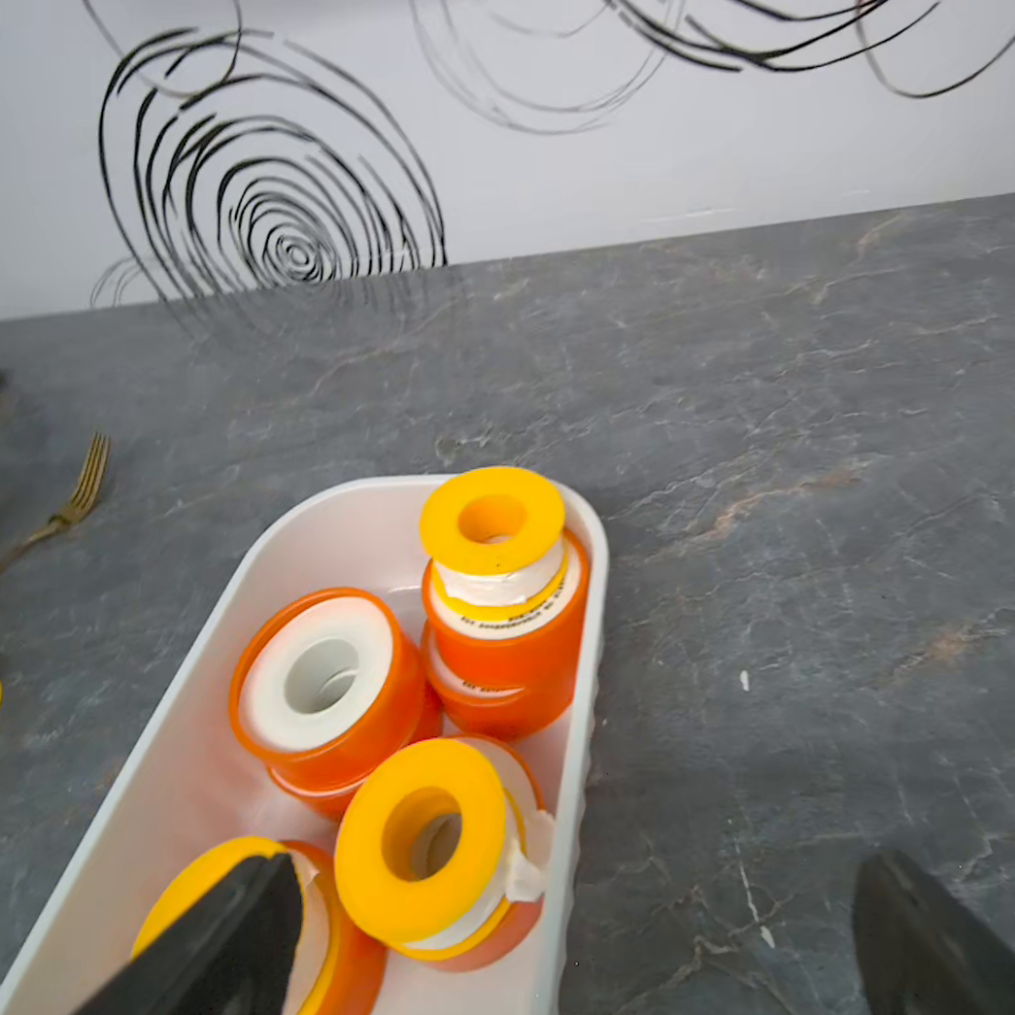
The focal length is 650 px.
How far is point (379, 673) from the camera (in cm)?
25.0
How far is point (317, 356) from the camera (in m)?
0.519
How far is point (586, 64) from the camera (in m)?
0.496
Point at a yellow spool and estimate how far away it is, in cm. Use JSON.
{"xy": [492, 518], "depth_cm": 27.2}
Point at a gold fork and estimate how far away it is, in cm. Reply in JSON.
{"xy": [72, 513], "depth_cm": 44.1}
